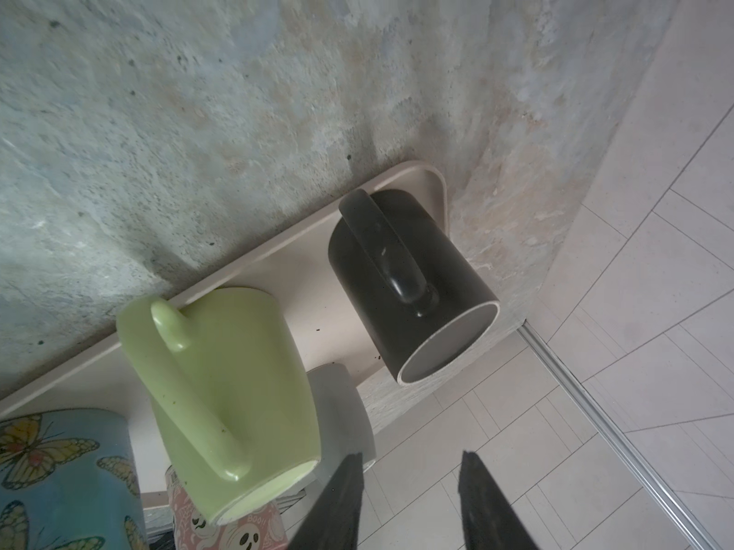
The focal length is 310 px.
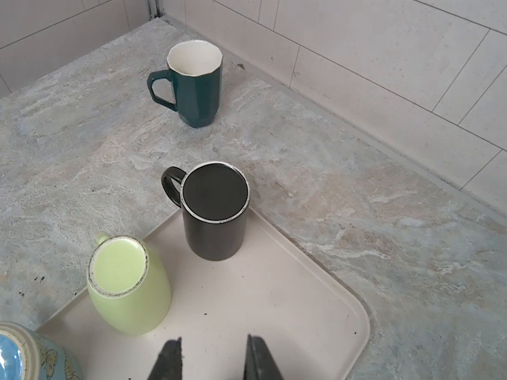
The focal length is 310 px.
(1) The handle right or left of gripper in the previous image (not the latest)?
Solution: left
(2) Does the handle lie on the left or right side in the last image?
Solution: left
